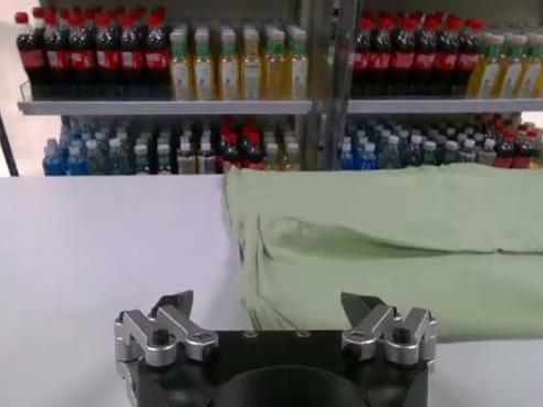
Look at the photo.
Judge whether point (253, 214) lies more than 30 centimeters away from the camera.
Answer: yes
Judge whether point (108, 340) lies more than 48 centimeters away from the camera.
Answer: no
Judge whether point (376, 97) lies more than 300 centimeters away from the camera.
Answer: no
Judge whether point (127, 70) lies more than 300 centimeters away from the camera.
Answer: no
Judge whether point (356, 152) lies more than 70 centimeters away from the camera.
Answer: yes
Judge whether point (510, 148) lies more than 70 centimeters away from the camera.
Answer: yes
